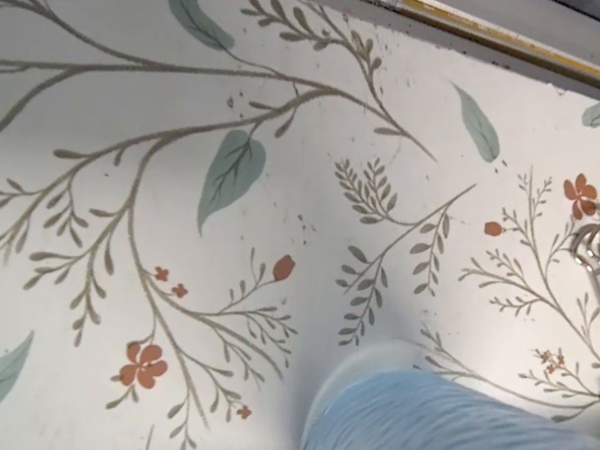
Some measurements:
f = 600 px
Tell me the depth offset from the spot at (110, 339) to the spot at (484, 359). [metres] Number only.
0.040

Camera distance of the spot at (107, 339) (metres)? Number only.
0.183

camera to the spot at (498, 266) distance pls
[metres] Number only.
0.231

